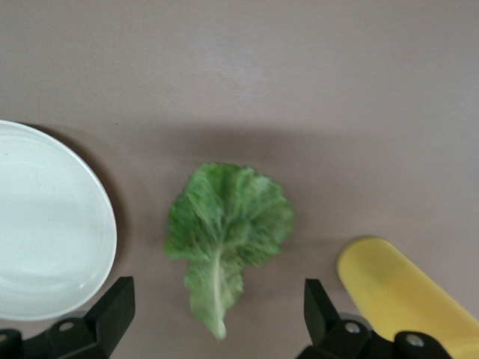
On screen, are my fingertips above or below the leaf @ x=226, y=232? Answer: Below
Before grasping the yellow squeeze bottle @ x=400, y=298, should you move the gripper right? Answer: Yep
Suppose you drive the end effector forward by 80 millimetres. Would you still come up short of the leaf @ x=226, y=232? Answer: Yep
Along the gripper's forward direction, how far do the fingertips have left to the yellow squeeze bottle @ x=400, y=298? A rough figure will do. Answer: 4 centimetres
